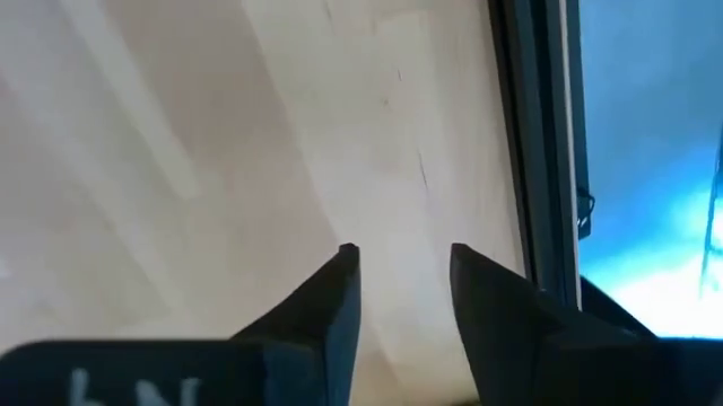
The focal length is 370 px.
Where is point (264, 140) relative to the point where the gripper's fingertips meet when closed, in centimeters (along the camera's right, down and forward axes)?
(-5.1, -4.5, 4.5)

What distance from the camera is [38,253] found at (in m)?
0.152

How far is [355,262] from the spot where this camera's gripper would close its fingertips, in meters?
0.020

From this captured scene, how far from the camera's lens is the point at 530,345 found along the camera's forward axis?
61 millimetres

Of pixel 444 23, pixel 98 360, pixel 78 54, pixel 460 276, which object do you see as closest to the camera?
pixel 98 360

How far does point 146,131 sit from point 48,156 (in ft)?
0.123

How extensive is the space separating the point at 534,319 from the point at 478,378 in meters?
0.026

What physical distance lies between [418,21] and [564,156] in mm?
95

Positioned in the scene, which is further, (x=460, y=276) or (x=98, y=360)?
(x=460, y=276)

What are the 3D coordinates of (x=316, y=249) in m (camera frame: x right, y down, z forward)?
(-0.021, 0.023, 0.178)

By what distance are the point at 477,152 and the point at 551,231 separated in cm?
6.6

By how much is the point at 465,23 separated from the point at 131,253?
0.176 meters

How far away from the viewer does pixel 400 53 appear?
0.502 feet

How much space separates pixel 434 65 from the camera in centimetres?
15.8

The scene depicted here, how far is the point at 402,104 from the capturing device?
0.528 ft

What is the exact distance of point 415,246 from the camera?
18.9 centimetres

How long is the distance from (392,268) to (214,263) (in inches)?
3.46

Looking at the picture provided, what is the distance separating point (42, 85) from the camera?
0.429 ft

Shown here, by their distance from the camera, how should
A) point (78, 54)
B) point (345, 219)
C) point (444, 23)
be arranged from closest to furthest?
point (78, 54)
point (444, 23)
point (345, 219)

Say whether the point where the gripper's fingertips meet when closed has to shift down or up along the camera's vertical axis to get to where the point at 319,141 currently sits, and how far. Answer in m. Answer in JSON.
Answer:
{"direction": "up", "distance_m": 0.045}

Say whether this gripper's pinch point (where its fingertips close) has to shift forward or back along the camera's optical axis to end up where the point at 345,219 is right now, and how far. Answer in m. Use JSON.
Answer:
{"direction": "forward", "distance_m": 0.067}

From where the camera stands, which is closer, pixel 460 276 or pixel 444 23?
pixel 460 276

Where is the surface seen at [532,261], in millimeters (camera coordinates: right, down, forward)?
(98, 33, 208)

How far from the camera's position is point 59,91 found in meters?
0.133

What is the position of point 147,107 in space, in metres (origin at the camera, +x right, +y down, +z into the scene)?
(-0.083, -0.037, 0.141)

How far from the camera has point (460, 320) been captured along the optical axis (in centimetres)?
9.0
